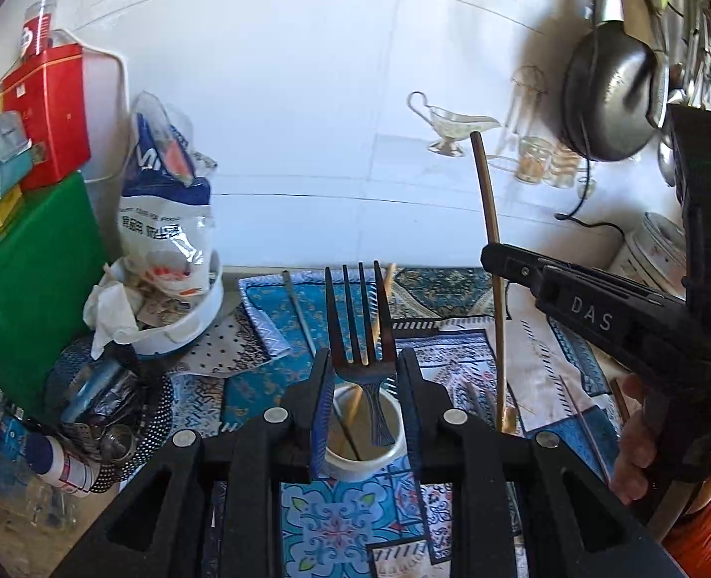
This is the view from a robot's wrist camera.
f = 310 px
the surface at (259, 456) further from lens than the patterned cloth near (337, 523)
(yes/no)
no
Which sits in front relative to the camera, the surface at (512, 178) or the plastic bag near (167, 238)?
plastic bag near (167, 238)
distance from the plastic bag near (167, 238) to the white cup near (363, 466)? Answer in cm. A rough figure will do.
30
